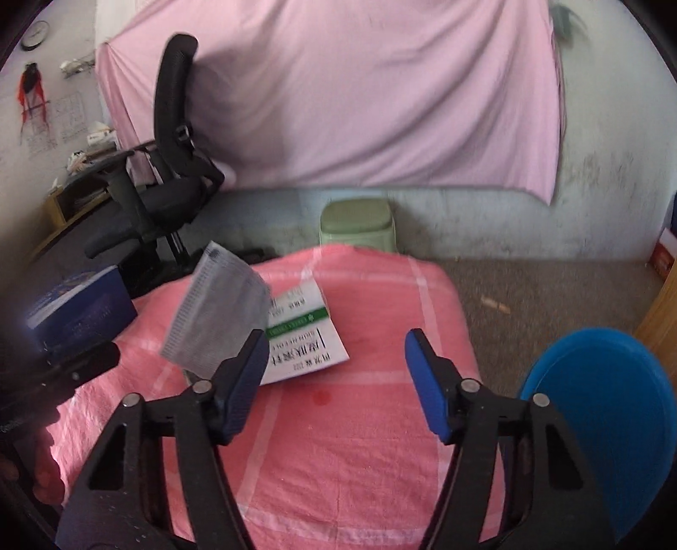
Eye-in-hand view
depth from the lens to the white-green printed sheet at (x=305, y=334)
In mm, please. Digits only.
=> 169
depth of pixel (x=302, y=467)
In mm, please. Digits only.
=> 108
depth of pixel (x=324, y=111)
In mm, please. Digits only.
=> 753
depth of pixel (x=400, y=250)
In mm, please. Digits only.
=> 1080
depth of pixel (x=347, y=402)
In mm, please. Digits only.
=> 141
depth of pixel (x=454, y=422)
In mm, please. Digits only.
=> 63
